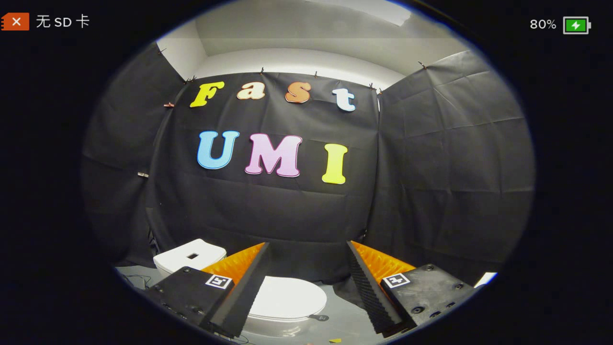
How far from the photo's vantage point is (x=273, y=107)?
3.489 feet

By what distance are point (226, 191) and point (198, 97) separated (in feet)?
3.41

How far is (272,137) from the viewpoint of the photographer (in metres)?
1.04

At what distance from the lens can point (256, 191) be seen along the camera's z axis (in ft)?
3.26

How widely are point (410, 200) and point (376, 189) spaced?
0.33 meters

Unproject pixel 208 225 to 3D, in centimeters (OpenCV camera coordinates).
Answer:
(-77.5, 43.8, 90.9)

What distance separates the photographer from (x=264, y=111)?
105.1 cm

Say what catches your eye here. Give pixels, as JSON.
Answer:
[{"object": "white tank", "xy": [189, 256]}, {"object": "floor", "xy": [342, 314]}, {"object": "cable", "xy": [148, 279]}, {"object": "small yellow scrap", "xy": [334, 340]}]

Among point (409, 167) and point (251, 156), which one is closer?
point (409, 167)

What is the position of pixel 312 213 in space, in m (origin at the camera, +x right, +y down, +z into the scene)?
(0.014, 0.309, 1.034)

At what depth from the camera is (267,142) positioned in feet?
3.40

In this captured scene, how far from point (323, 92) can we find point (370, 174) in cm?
88.0

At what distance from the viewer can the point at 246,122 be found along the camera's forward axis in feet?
3.35

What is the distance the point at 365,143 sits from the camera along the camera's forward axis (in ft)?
3.76

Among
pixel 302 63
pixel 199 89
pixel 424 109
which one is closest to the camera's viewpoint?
pixel 424 109

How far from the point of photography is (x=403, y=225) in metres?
0.81

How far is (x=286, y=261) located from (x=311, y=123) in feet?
3.99

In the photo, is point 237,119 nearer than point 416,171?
No
